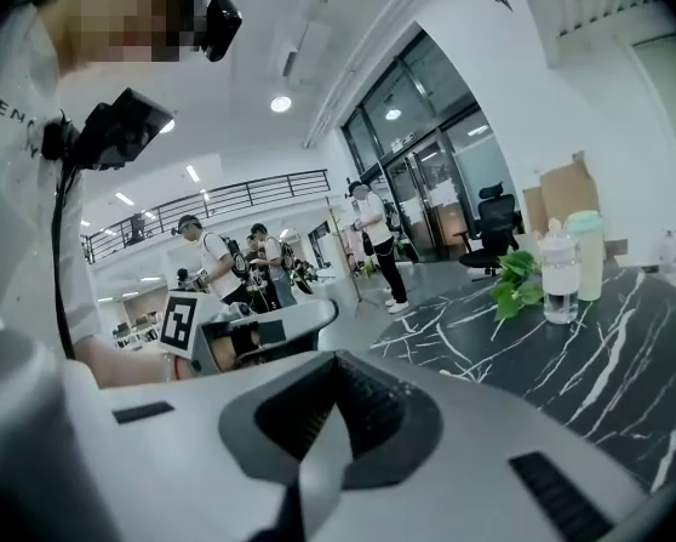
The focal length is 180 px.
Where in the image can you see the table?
(571,366)

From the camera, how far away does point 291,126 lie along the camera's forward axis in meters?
4.407

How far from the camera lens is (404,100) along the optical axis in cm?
280.3

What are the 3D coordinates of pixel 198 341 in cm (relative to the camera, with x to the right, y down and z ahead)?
(-13.2, 6.8, 14.4)

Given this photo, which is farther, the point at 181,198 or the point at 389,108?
the point at 181,198

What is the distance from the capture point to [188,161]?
148.13 inches

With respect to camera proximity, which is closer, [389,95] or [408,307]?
[408,307]

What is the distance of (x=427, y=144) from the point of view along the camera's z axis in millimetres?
2964

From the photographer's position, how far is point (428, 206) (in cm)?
351.8

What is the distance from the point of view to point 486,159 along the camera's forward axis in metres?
2.186

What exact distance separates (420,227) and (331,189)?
2.908m

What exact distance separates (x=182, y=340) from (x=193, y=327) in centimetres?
2.0

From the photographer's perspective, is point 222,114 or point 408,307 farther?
point 222,114

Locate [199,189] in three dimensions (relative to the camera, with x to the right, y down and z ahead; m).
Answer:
(-3.772, -2.178, 3.985)

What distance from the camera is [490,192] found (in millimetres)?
1654

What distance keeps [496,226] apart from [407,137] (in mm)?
2762

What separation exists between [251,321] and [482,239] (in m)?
2.558

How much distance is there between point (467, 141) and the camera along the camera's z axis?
7.595 ft
